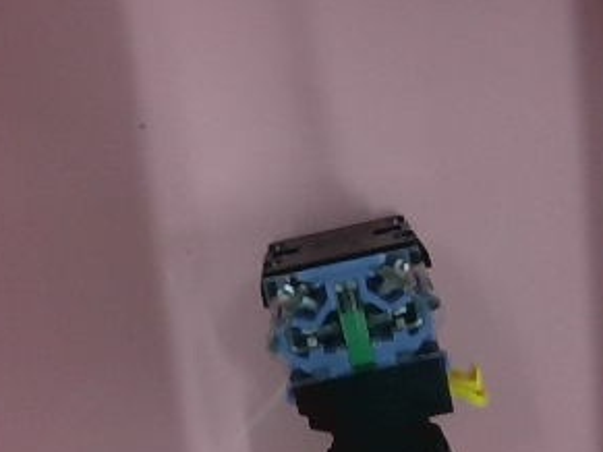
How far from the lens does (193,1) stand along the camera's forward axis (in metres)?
0.21

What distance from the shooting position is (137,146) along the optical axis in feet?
0.71

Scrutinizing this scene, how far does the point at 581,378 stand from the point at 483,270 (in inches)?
1.42

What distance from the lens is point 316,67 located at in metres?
0.21

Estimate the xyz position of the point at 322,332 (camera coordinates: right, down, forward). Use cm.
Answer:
(0.4, 2.2, 19.7)

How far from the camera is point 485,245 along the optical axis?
221mm

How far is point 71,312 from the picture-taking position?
22.3 cm

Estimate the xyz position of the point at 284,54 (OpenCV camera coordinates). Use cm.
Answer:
(-0.4, -3.8, 21.1)

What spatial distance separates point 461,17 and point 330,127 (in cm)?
3.7

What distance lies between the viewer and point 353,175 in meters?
0.22

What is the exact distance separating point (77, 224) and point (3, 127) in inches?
1.06

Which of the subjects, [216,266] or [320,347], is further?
[216,266]

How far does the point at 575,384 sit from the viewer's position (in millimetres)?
229

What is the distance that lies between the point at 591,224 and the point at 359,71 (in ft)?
0.21

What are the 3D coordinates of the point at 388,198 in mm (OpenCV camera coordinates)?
(20, -6, 219)

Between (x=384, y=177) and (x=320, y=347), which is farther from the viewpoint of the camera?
(x=384, y=177)

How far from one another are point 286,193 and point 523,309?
0.202 feet

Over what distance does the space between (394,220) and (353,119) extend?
2.4 centimetres

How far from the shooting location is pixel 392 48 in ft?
0.69

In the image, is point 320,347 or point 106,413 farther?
point 106,413

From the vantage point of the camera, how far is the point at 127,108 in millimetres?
213
